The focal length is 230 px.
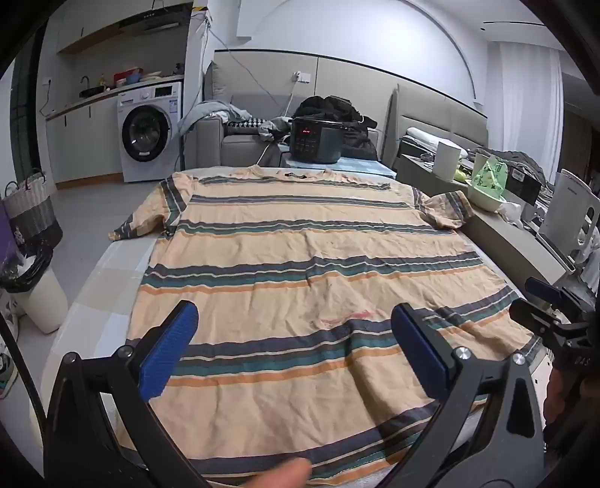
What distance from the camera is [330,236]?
393 mm

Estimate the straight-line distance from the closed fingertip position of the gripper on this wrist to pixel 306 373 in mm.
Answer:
108

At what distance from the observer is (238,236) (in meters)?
0.37

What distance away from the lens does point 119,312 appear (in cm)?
21.2

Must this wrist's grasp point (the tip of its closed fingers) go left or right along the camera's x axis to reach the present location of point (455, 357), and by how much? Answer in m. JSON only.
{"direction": "right", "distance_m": 0.061}

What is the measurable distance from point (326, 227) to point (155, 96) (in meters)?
2.00

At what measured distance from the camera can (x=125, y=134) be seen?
152.3 centimetres

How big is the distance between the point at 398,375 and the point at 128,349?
0.23m

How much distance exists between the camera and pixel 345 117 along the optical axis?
150.2cm

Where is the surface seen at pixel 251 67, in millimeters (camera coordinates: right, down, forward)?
(-429, -1796, 1891)

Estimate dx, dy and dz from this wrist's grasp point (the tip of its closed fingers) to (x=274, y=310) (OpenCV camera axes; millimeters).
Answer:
(-21, 45, 121)

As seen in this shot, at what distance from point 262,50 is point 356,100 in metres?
1.23

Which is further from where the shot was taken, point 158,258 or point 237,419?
point 158,258

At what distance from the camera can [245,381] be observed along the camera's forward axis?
0.577 ft

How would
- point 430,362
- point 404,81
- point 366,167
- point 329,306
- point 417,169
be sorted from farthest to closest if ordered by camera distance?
point 404,81
point 366,167
point 417,169
point 329,306
point 430,362

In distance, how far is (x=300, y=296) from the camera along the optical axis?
0.892 ft

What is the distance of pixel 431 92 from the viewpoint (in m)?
2.27

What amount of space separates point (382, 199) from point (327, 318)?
43.1cm

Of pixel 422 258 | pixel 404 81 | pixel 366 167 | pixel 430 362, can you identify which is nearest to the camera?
pixel 430 362

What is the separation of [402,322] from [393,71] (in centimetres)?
319.1

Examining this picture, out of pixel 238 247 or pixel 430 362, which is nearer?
pixel 430 362

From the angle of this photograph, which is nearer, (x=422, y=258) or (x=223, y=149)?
(x=422, y=258)

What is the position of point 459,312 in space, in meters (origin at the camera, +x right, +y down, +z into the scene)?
(0.238, 0.104, 0.256)

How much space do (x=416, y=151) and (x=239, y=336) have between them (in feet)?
8.92

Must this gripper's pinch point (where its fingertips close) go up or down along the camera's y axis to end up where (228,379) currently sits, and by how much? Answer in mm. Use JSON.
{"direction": "down", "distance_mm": 91}

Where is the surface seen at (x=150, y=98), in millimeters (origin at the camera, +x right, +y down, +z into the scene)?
(-1227, -1210, 1427)

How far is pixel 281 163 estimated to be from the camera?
4.091ft
